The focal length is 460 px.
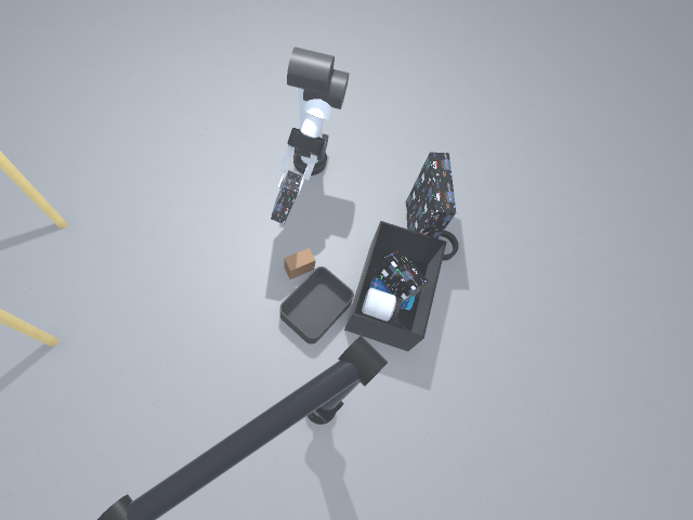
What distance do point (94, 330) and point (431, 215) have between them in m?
1.023

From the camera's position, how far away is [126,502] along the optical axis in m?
0.802

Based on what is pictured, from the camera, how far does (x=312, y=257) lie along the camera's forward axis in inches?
55.08

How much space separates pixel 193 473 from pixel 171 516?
47.6 cm

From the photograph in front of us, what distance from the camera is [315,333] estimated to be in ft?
4.545

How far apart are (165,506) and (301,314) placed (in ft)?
2.256

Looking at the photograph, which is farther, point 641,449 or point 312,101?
point 641,449

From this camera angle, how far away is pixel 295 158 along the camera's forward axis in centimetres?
157.8

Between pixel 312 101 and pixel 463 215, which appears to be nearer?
pixel 312 101

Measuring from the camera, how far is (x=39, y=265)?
1.357 m

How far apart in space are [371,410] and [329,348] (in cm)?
21.0

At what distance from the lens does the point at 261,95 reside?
67.29 inches

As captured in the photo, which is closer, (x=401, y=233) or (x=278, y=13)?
(x=401, y=233)

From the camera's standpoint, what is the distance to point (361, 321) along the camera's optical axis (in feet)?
4.189

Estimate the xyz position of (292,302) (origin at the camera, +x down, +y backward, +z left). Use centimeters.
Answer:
(13.1, -141.3, 16.5)

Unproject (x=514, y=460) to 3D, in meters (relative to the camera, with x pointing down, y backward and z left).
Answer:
(0.555, -1.322, -0.463)

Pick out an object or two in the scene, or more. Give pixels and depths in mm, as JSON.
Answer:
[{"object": "box", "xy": [286, 197], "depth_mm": 1180}, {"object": "bin", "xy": [316, 304], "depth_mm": 1420}]

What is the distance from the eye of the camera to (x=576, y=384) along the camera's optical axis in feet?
4.697
